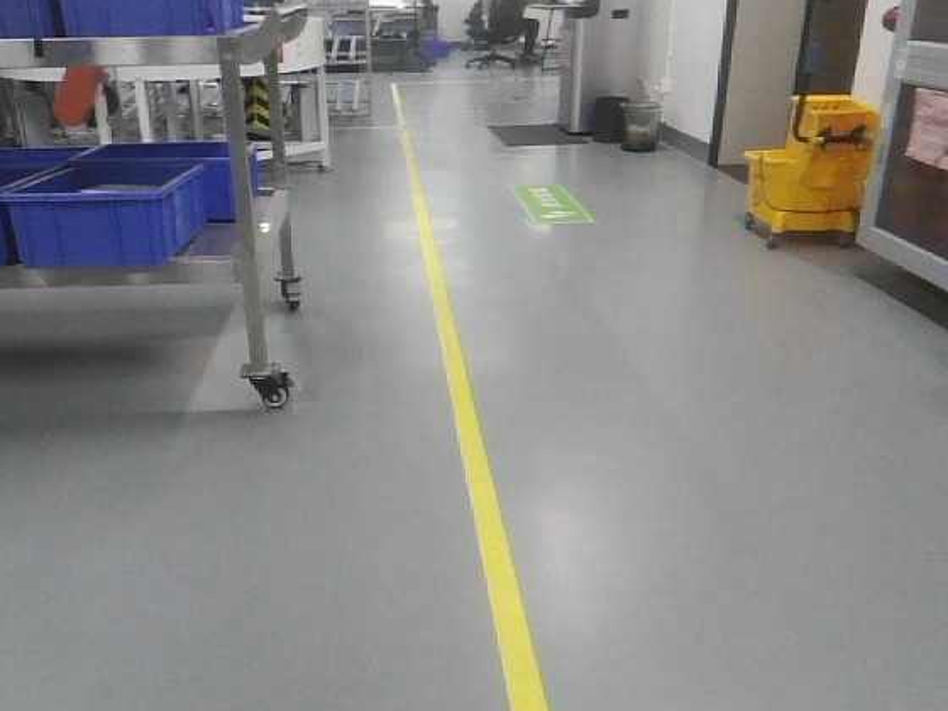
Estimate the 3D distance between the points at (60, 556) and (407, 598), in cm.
67.5
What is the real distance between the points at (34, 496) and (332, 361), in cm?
89.2
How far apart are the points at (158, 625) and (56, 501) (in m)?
0.51
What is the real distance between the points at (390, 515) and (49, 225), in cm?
100.6
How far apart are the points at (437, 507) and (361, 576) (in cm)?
27.0
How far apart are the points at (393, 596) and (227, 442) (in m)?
0.69
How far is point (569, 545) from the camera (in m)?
1.57
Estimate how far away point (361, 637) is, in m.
1.37
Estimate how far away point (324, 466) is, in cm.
186.2
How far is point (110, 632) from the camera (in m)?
1.40
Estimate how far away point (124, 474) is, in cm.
187.0
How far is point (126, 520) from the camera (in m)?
1.69
